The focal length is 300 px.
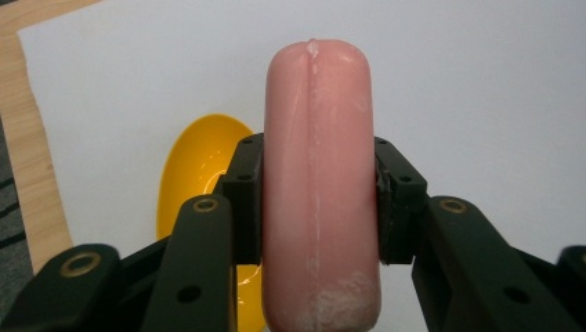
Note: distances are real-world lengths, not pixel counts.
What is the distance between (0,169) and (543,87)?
39.98 inches

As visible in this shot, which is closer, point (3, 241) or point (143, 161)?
point (143, 161)

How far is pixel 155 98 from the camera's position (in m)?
0.251

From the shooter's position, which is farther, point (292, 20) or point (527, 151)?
point (292, 20)

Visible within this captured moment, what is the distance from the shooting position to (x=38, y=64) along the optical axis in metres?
0.258

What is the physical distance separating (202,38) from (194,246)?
0.840 ft

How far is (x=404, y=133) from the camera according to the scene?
0.245 metres

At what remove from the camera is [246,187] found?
0.076m

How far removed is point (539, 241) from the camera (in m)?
0.219

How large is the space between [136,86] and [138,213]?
110 mm

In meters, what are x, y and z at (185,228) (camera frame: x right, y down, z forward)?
(-0.024, 0.014, 0.066)

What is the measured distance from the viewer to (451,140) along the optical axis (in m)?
0.244

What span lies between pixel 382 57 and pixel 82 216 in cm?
27.5

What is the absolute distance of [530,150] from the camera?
24.3 centimetres

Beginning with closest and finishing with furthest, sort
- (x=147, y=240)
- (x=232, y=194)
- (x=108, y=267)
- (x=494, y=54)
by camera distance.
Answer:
1. (x=108, y=267)
2. (x=232, y=194)
3. (x=147, y=240)
4. (x=494, y=54)

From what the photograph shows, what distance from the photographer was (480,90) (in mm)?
259

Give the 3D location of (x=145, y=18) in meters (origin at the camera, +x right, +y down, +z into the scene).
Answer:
(-0.137, -0.137, 0.276)
